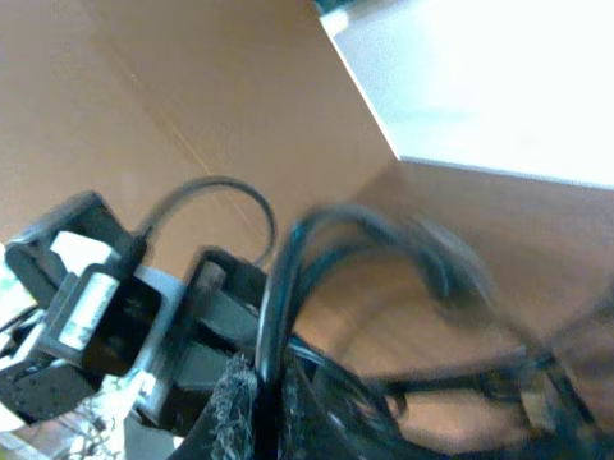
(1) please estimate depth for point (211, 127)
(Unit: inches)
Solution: 35.2
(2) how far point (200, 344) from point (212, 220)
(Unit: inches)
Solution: 30.1
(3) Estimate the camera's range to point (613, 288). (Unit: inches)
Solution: 21.3
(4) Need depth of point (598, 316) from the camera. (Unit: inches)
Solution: 20.6
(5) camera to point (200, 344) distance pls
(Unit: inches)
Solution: 8.1
